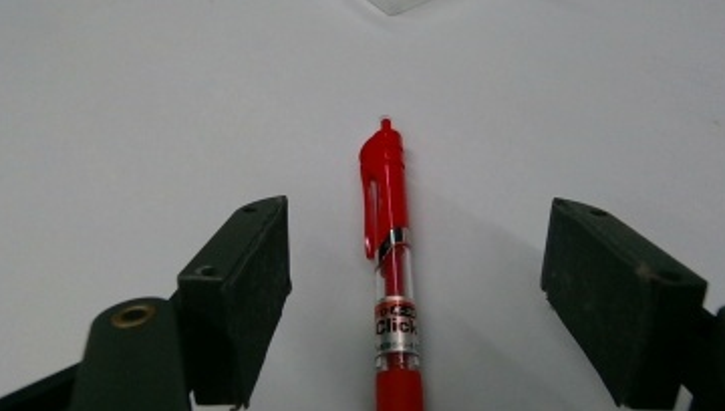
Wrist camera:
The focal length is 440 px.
distance from the surface at (458, 409) to the surface at (542, 37) is roughly 7 inches
Of the surface at (444, 21) and the surface at (458, 409), the lower depth value goes to the surface at (458, 409).
The photo places the surface at (510, 401) at a depth of 4 inches.
The direct distance between the surface at (510, 401) and the surface at (609, 331) works out to 2 inches.
The camera's distance to the surface at (542, 37) comes out to 8 inches.
Of the surface at (609, 331) and the surface at (343, 399), the camera is farther from the surface at (343, 399).
As the crow flies, the surface at (444, 21) to the surface at (544, 309) is 6 inches.
Seen from the camera, the surface at (544, 309) lies at a depth of 5 inches.
